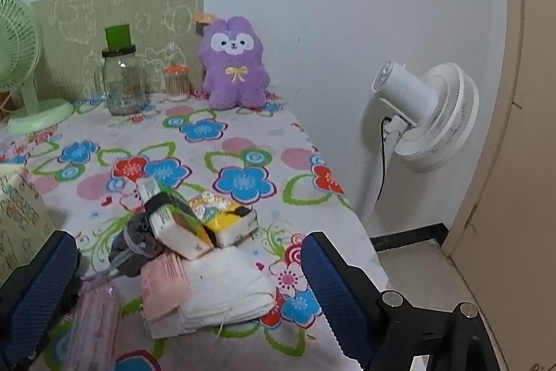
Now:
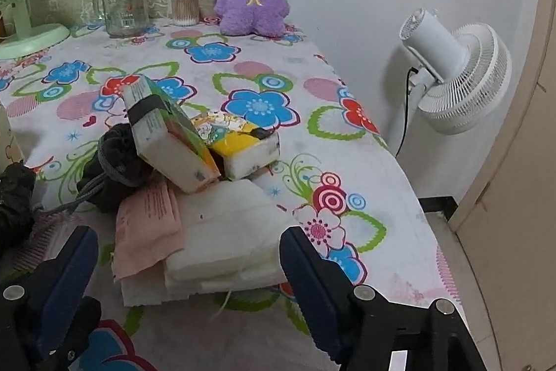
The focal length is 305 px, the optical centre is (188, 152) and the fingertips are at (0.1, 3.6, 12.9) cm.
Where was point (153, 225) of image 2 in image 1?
[169, 284]
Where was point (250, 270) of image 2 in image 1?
[236, 309]
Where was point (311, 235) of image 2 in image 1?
[283, 283]
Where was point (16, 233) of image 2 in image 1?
[66, 294]
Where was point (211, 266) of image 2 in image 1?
[209, 308]
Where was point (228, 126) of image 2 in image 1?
[218, 206]
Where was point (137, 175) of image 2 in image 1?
[153, 249]
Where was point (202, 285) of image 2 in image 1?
[204, 320]
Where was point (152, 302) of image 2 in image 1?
[172, 334]
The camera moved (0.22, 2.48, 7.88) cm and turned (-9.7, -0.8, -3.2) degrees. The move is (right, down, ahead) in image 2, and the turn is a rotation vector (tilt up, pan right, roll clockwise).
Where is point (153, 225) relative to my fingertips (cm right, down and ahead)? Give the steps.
Same point in image 1: (169, 284)
Lens distortion: too large to triangulate
Estimated depth ≈ 15.7 cm
Right of the camera = (x − centre x) × depth ÷ focal length = (153 − 188) × 15.7 ÷ 305 = -1.8 cm
Down from the camera = (y − centre y) × depth ÷ focal length = (225 − 152) × 15.7 ÷ 305 = 3.8 cm
From the fingertips = (right, down, depth) − fingertips = (-1.8, 3.8, 15.7) − (0.1, 3.6, 12.9) = (-1.9, 0.2, 2.8) cm
Would the fingertips close on that exact spot? no
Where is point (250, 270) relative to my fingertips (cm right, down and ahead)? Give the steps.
Same point in image 1: (236, 309)
Lens distortion: large, but it has little effect on this depth
Corrected for the turn = (236, 309) rotated by (9.7, 0.8, 3.2) degrees = (230, 251)
Parallax in x = 230 − 250 = -20 px
Pixels from centre = 230 − 188 = 42 px
Depth = (focal length × move right − pixels from centre × move ahead) ÷ parallax = (305 × 0.22 − 42 × 7.88) ÷ (-20) = (67.1 − 330.96) ÷ (-20) = -263.86 ÷ (-20) = 13.2 cm
Right of the camera ≈ 2.9 cm
Down from the camera ≈ 5.5 cm
From the fingertips = (right, down, depth) − fingertips = (2.9, 5.5, 13.2) − (0.1, 3.6, 12.9) = (2.8, 1.9, 0.3) cm
Would the fingertips close on that exact spot? no
